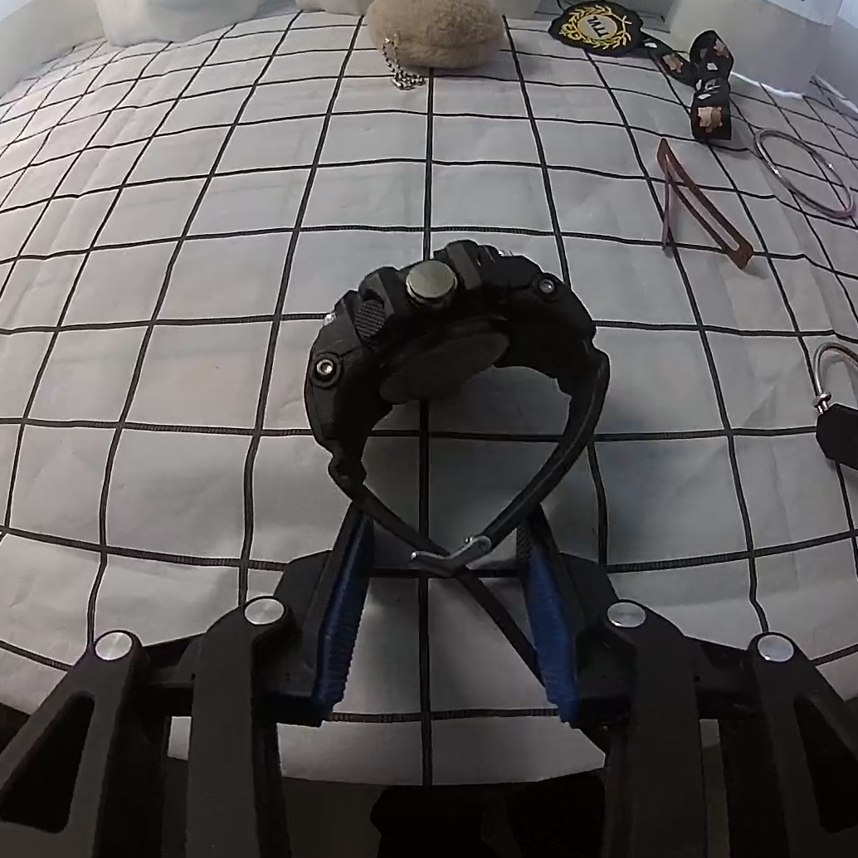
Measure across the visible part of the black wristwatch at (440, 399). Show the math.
Real size ~ 6.4 cm
Opposite edges: (346, 493), (561, 280)
Apparent size = sqrt((561 - 346)**2 + (493 - 280)**2) = 303 px
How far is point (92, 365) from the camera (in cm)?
14.6
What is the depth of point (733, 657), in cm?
6.8
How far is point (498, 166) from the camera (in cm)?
19.5
